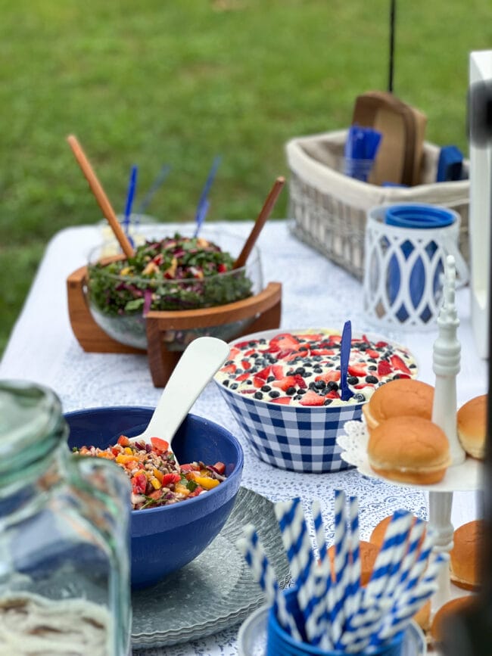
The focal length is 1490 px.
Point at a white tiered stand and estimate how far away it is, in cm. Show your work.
Pixel: (446, 422)
Edges: (434, 610), (449, 256)
Span in pixels = √((449 − 434)² + (610 − 256)²) = 354 px
True span ≈ 35.5 cm
Distance = focal length × true span / span in pixels = 1490 × 35.5 / 354 = 149.4 cm
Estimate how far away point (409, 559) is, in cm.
138.3
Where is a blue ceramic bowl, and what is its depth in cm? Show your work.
Pixel: (176, 520)
Edges: (131, 408), (197, 554)
Span in pixels = √((197 − 131)² + (554 − 408)²) = 160 px
True span ≈ 17.6 cm
Distance = focal length × true span / span in pixels = 1490 × 17.6 / 160 = 163.9 cm
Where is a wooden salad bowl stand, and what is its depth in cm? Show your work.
Pixel: (169, 321)
Edges: (73, 328), (278, 318)
Span in pixels = √((278 − 73)² + (328 − 318)²) = 205 px
True span ≈ 31.1 cm
Distance = focal length × true span / span in pixels = 1490 × 31.1 / 205 = 226.0 cm
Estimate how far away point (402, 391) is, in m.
1.528
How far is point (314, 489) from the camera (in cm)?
188.4
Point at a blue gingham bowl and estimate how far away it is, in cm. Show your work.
Pixel: (292, 425)
Edges: (215, 378), (351, 466)
Span in pixels = √((351 − 215)² + (466 − 378)²) = 162 px
True span ≈ 20.5 cm
Distance = focal length × true span / span in pixels = 1490 × 20.5 / 162 = 188.5 cm
